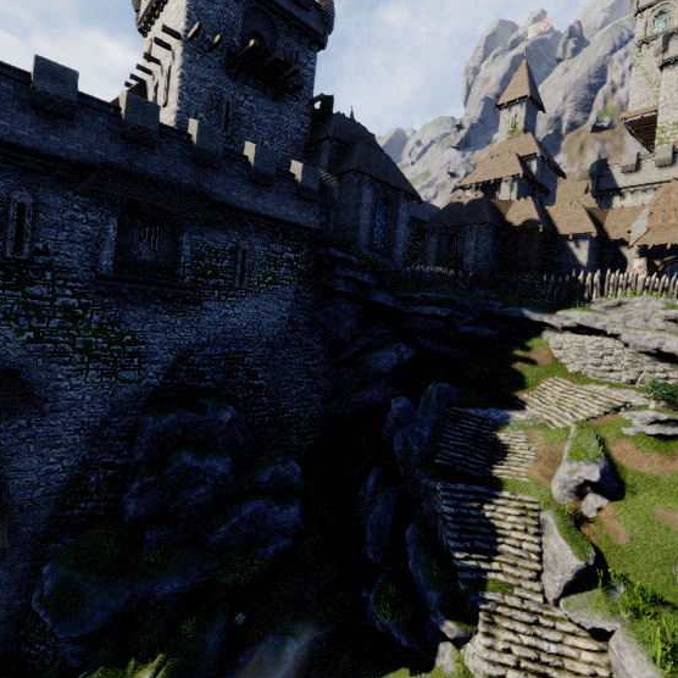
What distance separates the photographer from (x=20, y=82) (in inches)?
570

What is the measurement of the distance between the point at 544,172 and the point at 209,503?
41.8 meters

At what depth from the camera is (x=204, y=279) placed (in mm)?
20204

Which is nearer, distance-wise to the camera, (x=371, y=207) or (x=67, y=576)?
(x=67, y=576)

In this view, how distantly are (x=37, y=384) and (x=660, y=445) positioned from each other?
25.5 m

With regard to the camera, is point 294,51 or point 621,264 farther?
point 621,264

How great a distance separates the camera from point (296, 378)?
2403cm

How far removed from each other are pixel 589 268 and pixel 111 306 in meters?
34.1

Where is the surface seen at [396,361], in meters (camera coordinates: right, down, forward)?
(3.70, 1.35, 24.63)

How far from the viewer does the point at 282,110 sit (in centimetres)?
2791

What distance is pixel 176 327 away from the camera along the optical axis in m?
19.6

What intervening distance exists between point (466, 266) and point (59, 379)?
28413 millimetres

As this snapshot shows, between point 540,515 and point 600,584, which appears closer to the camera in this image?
point 600,584

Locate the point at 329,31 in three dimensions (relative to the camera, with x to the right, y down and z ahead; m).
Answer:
(-0.69, -24.20, 29.40)

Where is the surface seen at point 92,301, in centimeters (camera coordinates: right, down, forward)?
(-1065, -167, 1722)

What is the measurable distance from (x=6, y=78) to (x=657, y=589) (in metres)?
27.6

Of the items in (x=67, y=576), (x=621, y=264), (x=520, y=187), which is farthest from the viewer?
(x=520, y=187)

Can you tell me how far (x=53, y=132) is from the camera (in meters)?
15.3

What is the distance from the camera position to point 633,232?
2846 centimetres

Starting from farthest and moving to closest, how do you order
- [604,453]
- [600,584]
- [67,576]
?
[604,453] → [67,576] → [600,584]

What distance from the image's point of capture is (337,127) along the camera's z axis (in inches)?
1115

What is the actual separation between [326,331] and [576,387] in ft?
49.3

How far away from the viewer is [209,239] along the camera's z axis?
65.9ft
